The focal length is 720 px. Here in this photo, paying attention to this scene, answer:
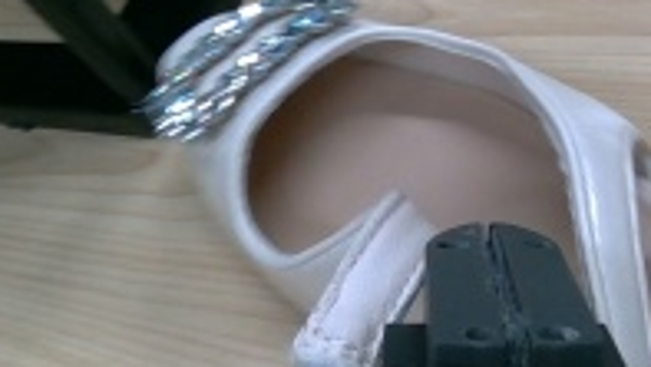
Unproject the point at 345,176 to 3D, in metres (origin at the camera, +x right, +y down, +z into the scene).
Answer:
(0.006, -0.002, 0.201)

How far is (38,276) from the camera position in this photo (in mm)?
239

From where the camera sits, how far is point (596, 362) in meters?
0.073

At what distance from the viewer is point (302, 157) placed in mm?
207

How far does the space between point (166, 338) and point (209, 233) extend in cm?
3.3

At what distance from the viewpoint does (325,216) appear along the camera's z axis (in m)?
0.199

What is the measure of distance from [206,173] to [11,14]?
164 millimetres

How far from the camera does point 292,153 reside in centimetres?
20.8

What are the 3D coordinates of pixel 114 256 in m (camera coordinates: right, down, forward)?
(-0.064, 0.023, 0.230)

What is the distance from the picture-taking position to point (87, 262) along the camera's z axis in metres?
0.233

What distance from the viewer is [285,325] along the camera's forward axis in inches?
7.58

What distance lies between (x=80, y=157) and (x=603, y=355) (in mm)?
217

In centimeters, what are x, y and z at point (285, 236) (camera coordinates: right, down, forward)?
(-1.0, 1.5, 20.0)

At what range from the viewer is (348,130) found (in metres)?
0.204

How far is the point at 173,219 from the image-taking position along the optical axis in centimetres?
22.8

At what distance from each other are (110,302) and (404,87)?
108mm
